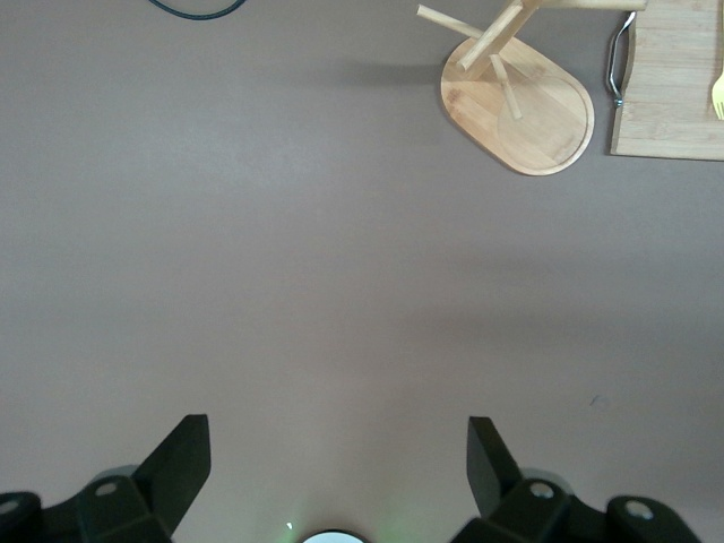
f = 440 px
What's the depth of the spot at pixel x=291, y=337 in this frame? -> From the lens, the spot at pixel x=291, y=337 is about 25.9 inches away.
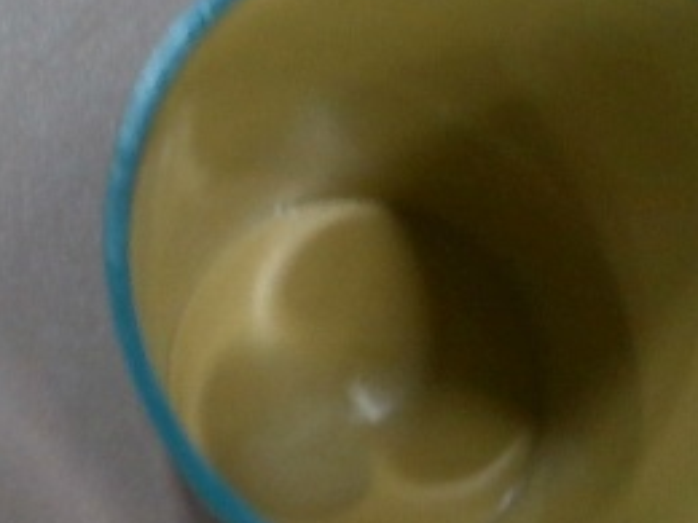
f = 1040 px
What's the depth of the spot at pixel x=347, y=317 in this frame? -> From the lens, the spot at pixel x=347, y=317 is about 7.8 inches away.
